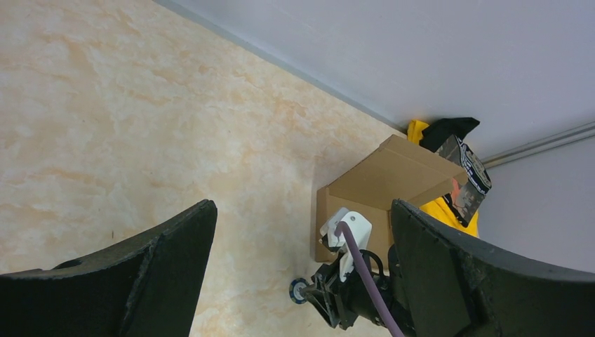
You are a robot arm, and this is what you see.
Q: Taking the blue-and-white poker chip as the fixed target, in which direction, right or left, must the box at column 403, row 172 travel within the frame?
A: left
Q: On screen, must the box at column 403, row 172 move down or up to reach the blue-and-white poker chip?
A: down
